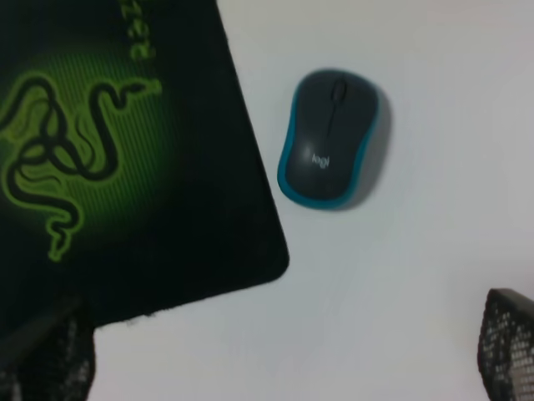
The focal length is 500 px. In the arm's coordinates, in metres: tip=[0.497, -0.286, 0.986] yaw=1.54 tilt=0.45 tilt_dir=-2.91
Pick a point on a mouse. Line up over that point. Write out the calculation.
Mouse: at (336, 104)
Where the gripper would land: (313, 262)
Gap right in the picture: about 0.017 m
Gap up in the picture: about 0.103 m
Picture right, in the arm's axes = (cos(yaw), sin(yaw)) = (cos(1.54), sin(1.54)) = (0.031, 1.000)
Picture up, in the arm's axes = (-sin(yaw), cos(yaw)) = (-1.000, 0.031)
Move = gap right * picture right + gap up * picture up = 0.017 * (0.031, 1.000) + 0.103 * (-1.000, 0.031) = (-0.102, 0.020) m
New position = tip + move = (0.497, -0.286) + (-0.102, 0.020) = (0.395, -0.266) m
Distance to move = sqrt((-0.102)^2 + 0.020^2) = 0.104 m
Lined up to begin with (within 0.02 m)? 0.104 >= 0.02, so no
